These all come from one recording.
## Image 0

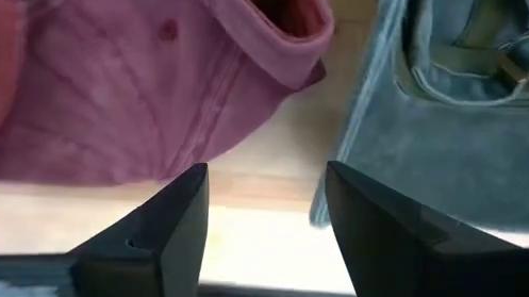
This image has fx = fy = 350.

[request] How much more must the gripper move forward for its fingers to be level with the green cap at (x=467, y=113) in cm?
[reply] 6.2 centimetres
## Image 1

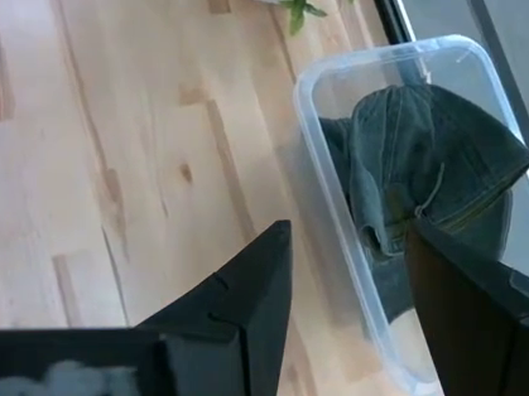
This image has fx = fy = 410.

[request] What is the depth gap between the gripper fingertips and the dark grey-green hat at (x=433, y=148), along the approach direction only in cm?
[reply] 26.2 centimetres
